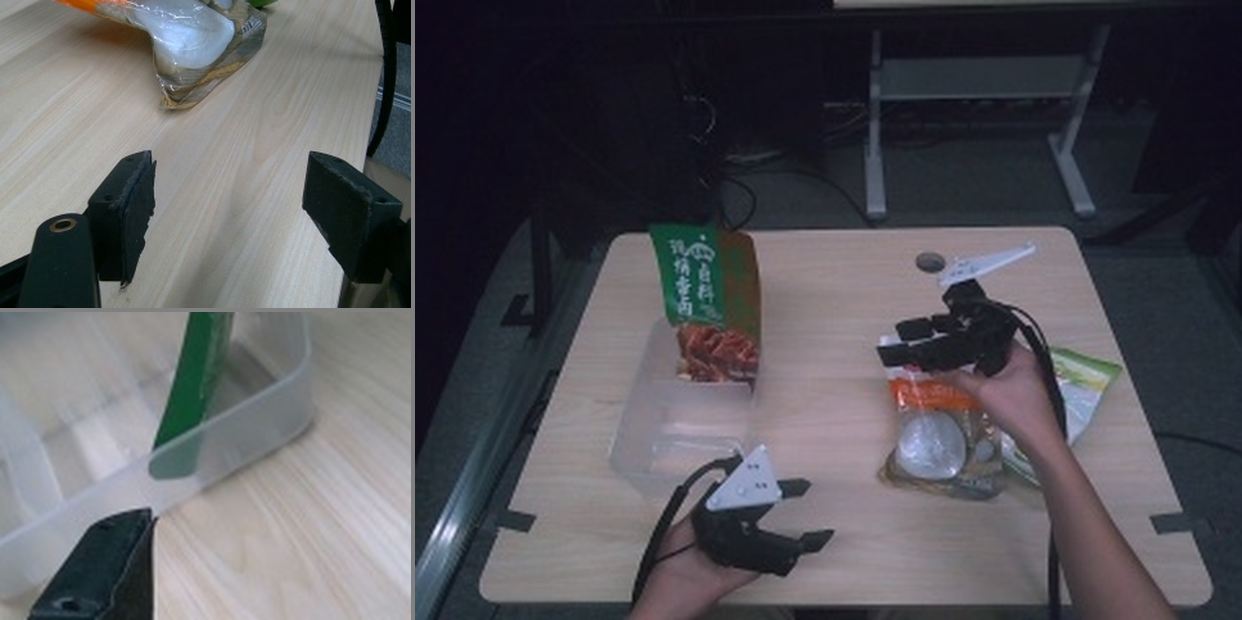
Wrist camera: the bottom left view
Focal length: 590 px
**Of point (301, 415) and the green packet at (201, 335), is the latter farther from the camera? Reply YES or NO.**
NO.

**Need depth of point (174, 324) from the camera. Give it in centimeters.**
41.2 cm.

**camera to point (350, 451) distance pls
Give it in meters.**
0.324 m.

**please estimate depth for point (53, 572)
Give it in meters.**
0.323 m.

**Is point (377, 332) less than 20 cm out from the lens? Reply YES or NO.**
NO.

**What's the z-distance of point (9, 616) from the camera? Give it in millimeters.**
322 mm.

